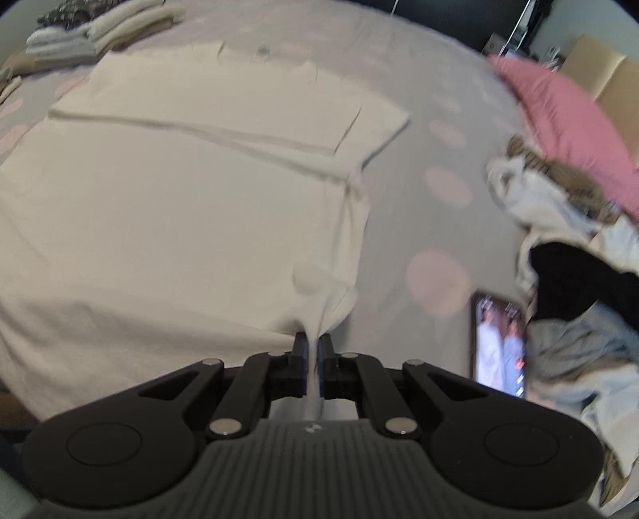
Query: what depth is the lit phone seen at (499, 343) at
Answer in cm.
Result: 23.4 centimeters.
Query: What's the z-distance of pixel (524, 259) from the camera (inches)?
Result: 11.3 inches.
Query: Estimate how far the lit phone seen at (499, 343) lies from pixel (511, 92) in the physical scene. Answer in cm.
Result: 105.6 centimeters.
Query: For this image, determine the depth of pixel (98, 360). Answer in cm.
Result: 14.0 centimeters.
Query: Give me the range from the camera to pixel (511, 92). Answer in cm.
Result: 79.1 centimeters.
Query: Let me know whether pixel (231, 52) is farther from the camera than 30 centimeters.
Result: Yes.
